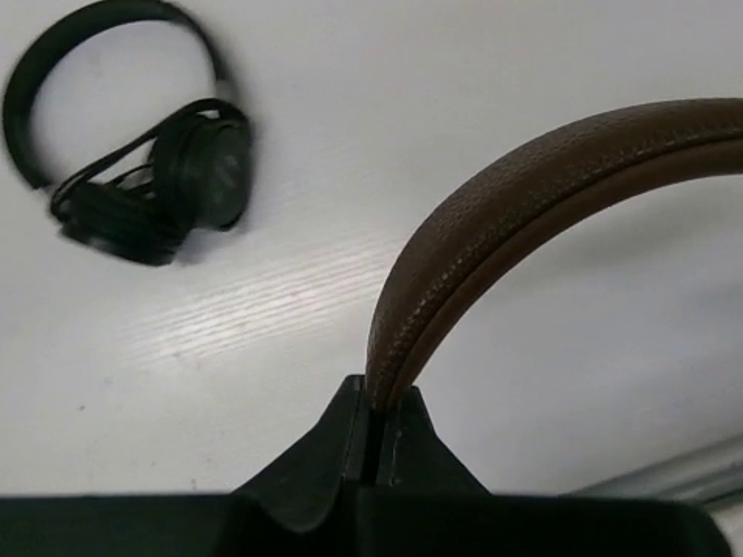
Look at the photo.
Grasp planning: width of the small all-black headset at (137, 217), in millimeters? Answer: I'd say 141 millimeters.
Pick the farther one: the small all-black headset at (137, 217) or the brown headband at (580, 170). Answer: Looks like the small all-black headset.
